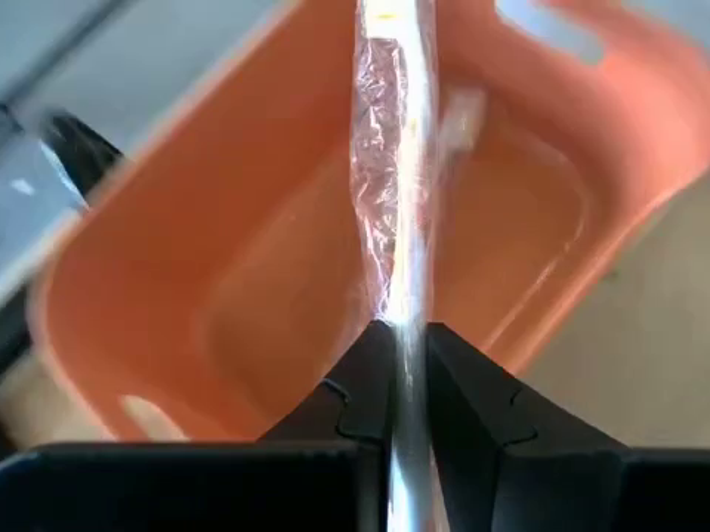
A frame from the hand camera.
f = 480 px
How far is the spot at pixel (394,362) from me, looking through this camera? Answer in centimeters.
Looks like 8.3 centimeters.
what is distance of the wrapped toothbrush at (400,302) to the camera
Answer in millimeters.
Around 111 millimeters.
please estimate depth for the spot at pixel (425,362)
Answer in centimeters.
9.3 centimeters, roughly.
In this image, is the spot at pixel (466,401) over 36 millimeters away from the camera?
Yep
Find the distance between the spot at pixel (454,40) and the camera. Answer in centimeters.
The depth is 20.3 centimeters.
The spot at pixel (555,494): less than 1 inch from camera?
Nope
